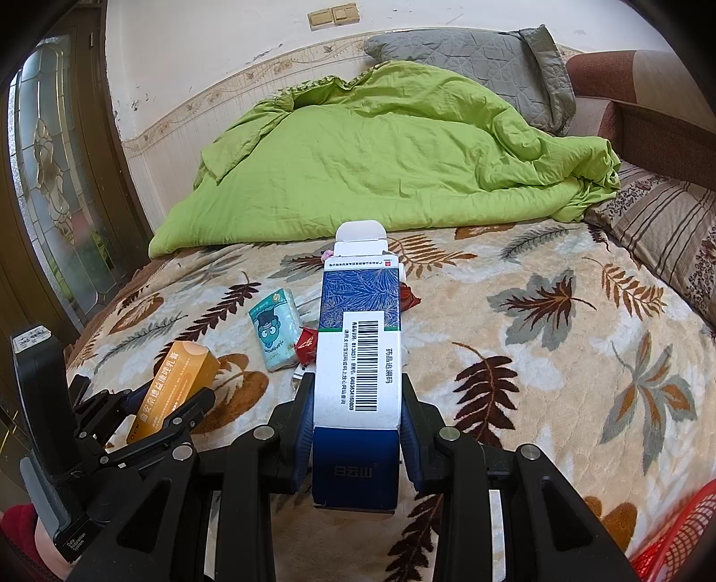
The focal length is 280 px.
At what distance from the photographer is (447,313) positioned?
306mm

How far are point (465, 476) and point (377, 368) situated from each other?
0.052 m

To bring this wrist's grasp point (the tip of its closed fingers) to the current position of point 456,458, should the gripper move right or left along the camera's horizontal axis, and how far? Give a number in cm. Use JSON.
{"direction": "right", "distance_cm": 2.8}

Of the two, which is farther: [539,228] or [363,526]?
[539,228]

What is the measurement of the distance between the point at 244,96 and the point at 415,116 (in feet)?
2.121

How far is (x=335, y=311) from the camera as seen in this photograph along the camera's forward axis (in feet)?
0.372

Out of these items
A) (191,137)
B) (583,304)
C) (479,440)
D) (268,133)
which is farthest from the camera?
(191,137)

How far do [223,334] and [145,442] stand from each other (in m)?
0.244

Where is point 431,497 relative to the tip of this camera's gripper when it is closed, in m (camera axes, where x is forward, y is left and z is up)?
(0.020, -0.052, -0.090)

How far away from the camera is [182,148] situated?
0.849 m

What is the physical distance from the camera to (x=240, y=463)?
0.205ft

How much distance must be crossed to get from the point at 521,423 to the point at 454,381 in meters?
0.072

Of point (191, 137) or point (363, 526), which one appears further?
point (191, 137)

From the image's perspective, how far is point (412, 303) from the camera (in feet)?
1.087

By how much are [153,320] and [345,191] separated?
47.8cm

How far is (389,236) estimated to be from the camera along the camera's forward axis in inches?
20.01

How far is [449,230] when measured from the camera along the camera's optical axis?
1.591 feet

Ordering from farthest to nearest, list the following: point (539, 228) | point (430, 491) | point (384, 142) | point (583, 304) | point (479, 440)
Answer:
point (384, 142) > point (539, 228) > point (583, 304) > point (479, 440) > point (430, 491)

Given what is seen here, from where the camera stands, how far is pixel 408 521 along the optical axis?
0.140 metres

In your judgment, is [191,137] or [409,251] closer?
[409,251]

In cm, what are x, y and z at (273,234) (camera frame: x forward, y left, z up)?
(57.4, 17.6, 16.5)

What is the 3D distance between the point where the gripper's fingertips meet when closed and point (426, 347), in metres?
0.159

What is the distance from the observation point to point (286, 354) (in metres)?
0.268

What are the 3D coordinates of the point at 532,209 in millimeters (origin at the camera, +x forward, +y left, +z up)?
(440, -359, 200)

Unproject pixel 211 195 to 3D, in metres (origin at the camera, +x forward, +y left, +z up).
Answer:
(0.609, 0.371, 0.300)

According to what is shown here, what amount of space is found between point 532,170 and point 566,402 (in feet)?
1.615

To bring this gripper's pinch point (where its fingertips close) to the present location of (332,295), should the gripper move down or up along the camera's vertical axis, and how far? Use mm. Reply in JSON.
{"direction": "up", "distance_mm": 43}
